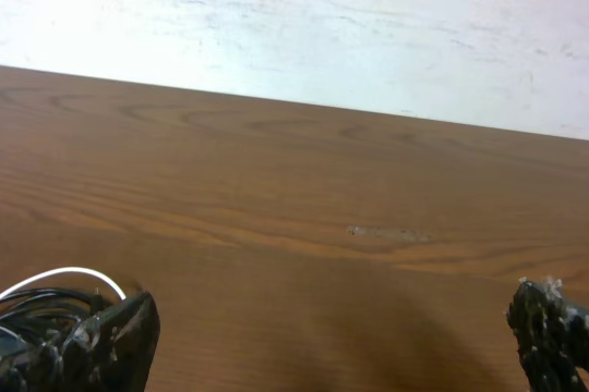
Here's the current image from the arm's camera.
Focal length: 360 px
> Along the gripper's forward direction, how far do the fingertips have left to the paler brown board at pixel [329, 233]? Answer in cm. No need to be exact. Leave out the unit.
23
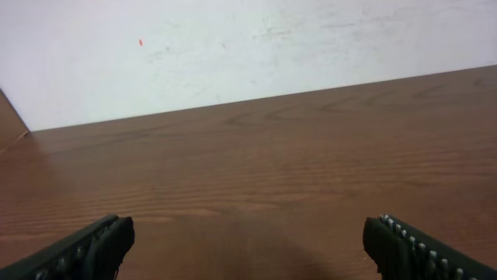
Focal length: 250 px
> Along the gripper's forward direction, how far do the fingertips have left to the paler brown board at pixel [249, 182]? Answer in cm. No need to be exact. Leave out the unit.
23
